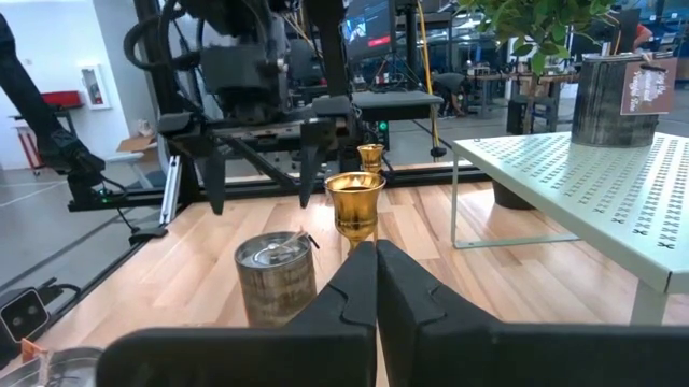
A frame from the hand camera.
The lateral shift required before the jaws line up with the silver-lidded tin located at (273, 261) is 0.076 metres left.
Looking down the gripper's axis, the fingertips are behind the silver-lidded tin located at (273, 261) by 0.193 metres.
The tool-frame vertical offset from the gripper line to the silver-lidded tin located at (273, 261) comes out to 0.119 metres down.
